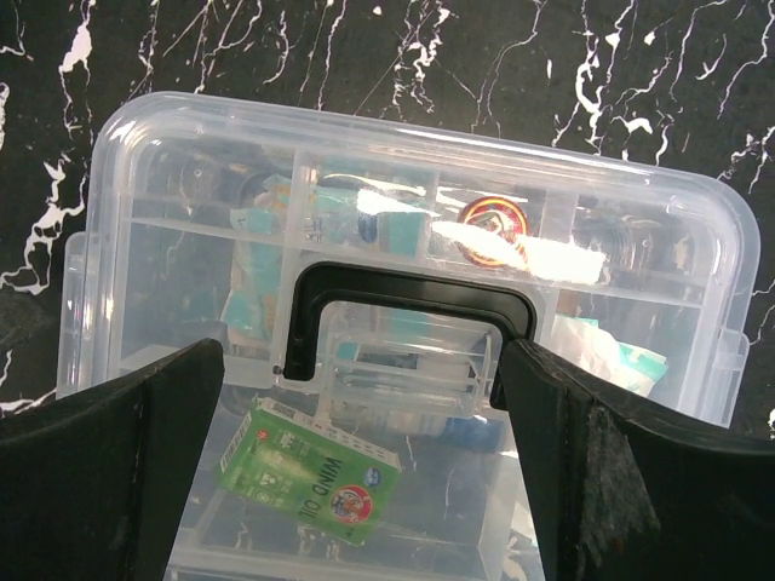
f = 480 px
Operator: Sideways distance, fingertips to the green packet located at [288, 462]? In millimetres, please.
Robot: 27mm left
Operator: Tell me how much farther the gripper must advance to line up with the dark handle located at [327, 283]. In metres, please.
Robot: 0.017m
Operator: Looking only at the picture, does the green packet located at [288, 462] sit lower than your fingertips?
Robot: Yes
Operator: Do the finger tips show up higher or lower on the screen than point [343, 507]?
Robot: Higher
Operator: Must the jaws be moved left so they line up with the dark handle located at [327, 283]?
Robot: Yes
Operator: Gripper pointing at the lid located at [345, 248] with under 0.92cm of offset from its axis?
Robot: No
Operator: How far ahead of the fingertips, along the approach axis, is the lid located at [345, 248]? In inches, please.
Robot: 1.0in
